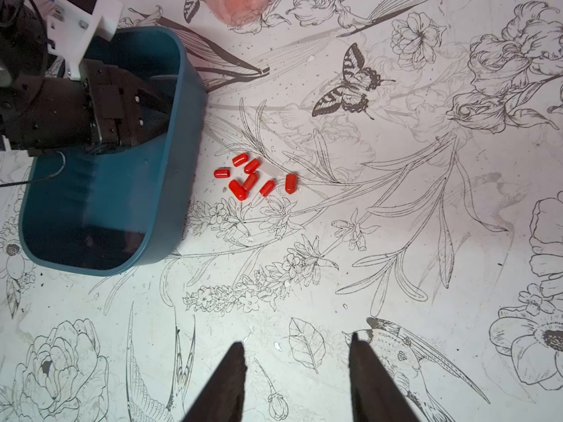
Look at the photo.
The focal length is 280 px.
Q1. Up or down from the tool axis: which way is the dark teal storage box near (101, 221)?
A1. down

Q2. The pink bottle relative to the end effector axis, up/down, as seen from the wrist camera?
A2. up 13.3 cm

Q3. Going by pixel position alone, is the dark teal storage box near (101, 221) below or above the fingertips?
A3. above

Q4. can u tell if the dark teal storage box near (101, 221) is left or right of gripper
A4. left

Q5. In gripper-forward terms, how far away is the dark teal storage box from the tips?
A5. ~23.2 cm

